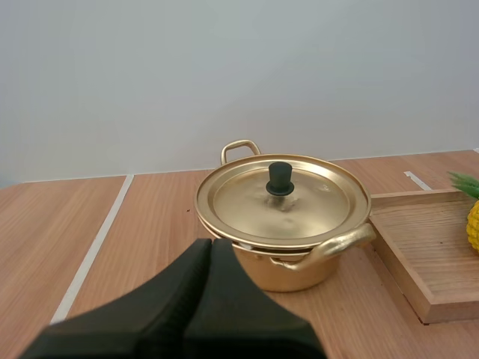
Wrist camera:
Question: Tell me which of the pineapple and the lid is more distant from the lens.
Answer: Looks like the pineapple.

Question: Depth estimate for the black knob, please. Report lengths in inches.
Answer: That's 11.0 inches.

Question: how wide the black knob is? Report lengths in inches.
Answer: Looks like 0.8 inches.

